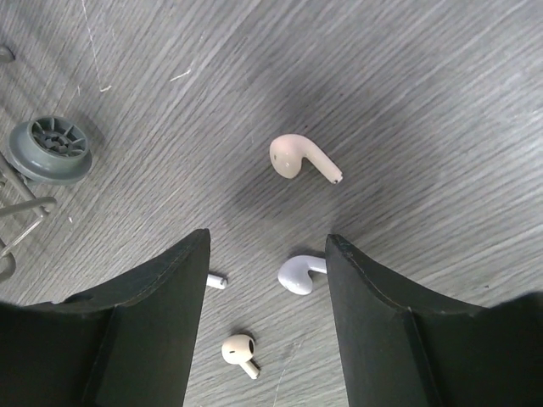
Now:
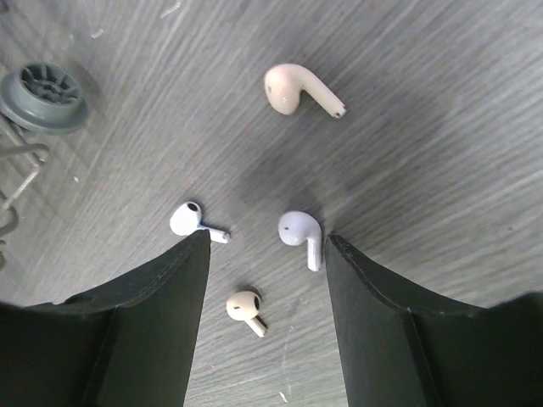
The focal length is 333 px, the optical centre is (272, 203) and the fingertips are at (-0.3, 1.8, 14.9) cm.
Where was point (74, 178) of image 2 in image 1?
[68, 218]
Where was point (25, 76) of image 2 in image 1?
[35, 130]
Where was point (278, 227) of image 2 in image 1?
[275, 275]
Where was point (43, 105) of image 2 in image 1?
[51, 158]
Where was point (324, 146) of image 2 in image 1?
[321, 206]
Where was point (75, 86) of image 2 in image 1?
[82, 137]
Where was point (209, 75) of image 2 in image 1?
[215, 135]
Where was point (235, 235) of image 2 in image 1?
[232, 281]
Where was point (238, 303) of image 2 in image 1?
[233, 347]
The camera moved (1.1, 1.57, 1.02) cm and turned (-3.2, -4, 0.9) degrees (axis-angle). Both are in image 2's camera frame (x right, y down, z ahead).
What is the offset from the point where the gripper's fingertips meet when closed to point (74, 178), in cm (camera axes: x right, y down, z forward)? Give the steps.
Match in image 1: (68, 218)
Lens distortion: small
Without the rotation = (68, 218) rotated by (3.2, 4, -0.9) degrees = (99, 202)
Disparity in x = 99 - 74 = 25 px
Pixels from centre = 99 - 272 = -173 px
Depth = (focal length * move right - pixels from centre * move ahead) / disparity = (333 * 1.1 - (-173) * 1.02) / 25 = (366.3 - (-176.46)) / 25 = 542.76 / 25 = 21.7 cm
Right of the camera ≈ -13.1 cm
Down from the camera ≈ -1.6 cm
Offset = (right, down, depth) - fingertips = (-13.1, -1.6, 21.7) - (-0.3, 1.8, 14.9) = (-12.8, -3.4, 6.8) cm
Between the fingers? no
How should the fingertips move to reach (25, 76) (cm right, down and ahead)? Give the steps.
Match in image 1: (35, 130)
Lens distortion: small
Without the rotation = (35, 130) rotated by (3.2, 4, -0.9) degrees = (64, 118)
Disparity in y = 118 - 76 = 42 px
Pixels from centre = 118 - 203 = -85 px
Depth = (focal length * move down - pixels from centre * move ahead) / disparity = (333 * 1.57 - (-85) * 1.02) / 42 = (522.81 - (-86.7)) / 42 = 609.51 / 42 = 14.5 cm
Right of the camera ≈ -10.9 cm
Down from the camera ≈ -5.6 cm
Offset = (right, down, depth) - fingertips = (-10.9, -5.6, 14.5) - (-0.3, 1.8, 14.9) = (-10.6, -7.4, -0.4) cm
Between the fingers? no
